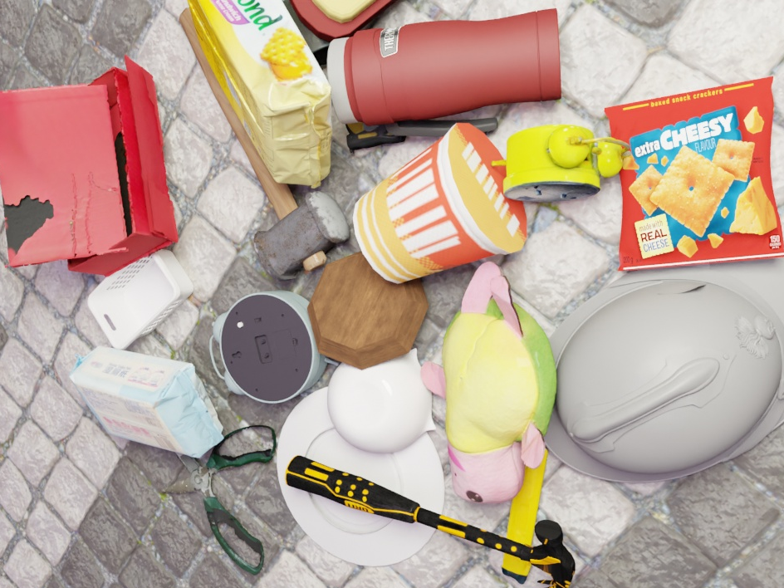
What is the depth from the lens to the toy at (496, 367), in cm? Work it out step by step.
Edge pixels: (464, 293), (520, 489)
True size parallel to the image plane ≈ 18.7 cm
Apparent size = √((520 - 464)² + (489 - 293)²) = 204 px
Focal length ≈ 760 px
Depth = focal length · true size / apparent size = 760 · 18.7 / 204 = 69.7 cm
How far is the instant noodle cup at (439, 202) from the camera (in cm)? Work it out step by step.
Edge pixels: (356, 239), (504, 171)
True size parallel to the image plane ≈ 15.2 cm
Apparent size = √((504 - 356)² + (239 - 171)²) = 163 px
Depth = focal length · true size / apparent size = 760 · 15.2 / 163 = 70.9 cm
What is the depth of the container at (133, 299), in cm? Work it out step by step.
Edge pixels: (99, 325), (184, 269)
True size parallel to the image plane ≈ 12.3 cm
Apparent size = √((184 - 99)² + (325 - 269)²) = 102 px
Depth = focal length · true size / apparent size = 760 · 12.3 / 102 = 91.6 cm
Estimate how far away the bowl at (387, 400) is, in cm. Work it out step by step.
Edge pixels: (329, 416), (431, 395)
True size parallel to the image plane ≈ 10.8 cm
Apparent size = √((431 - 329)² + (416 - 395)²) = 104 px
Depth = focal length · true size / apparent size = 760 · 10.8 / 104 = 78.9 cm
